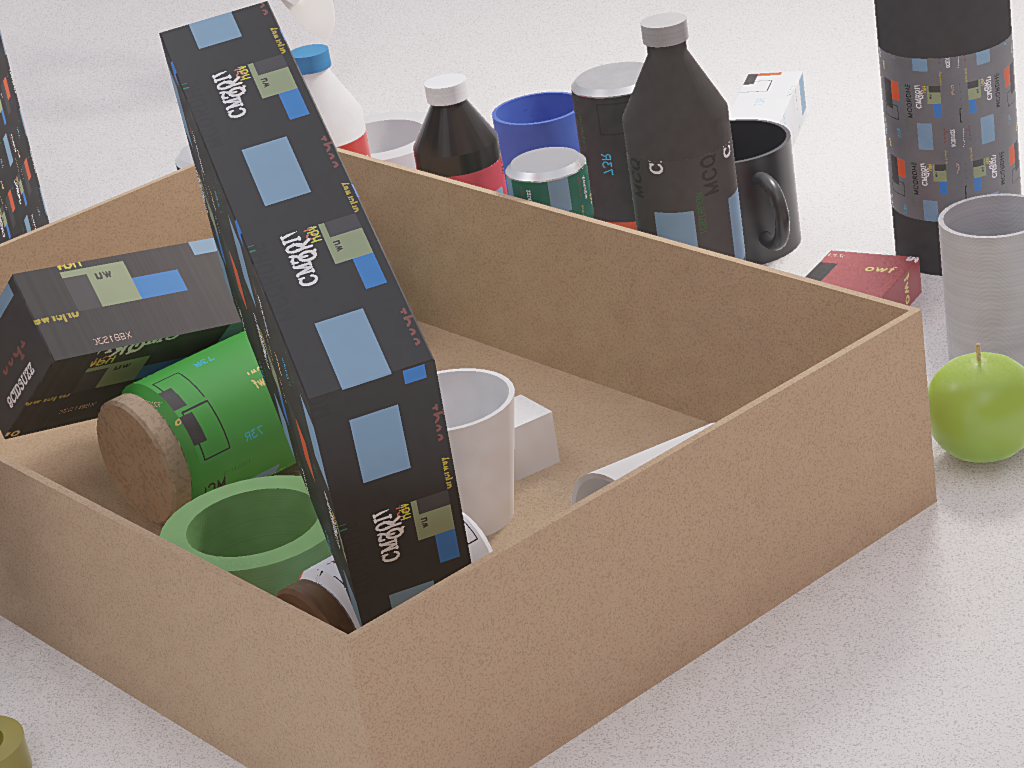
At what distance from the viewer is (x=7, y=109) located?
181.4 cm

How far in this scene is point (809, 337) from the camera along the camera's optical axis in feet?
4.407

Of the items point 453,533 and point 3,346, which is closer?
point 453,533

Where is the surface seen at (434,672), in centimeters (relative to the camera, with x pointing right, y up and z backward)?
(-3.6, -13.4, -109.4)

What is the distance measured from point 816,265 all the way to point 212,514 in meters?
0.466

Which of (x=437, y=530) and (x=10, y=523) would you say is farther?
(x=10, y=523)

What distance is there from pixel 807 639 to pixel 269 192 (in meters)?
0.361

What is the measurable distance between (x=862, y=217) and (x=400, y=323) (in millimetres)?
709

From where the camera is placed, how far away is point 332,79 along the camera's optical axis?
1.717m

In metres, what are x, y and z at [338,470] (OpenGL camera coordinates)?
(-0.080, -0.040, -1.082)

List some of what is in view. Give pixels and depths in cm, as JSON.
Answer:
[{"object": "jar", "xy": [192, 430], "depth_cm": 138.8}]

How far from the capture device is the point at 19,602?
133.6 centimetres

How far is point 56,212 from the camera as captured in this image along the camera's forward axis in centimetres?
196.7

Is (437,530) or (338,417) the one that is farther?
(437,530)

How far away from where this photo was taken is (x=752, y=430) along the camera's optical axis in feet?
3.947

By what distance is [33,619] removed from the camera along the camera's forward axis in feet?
4.365

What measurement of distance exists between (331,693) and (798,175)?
0.828 m

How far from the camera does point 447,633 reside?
109.3 cm
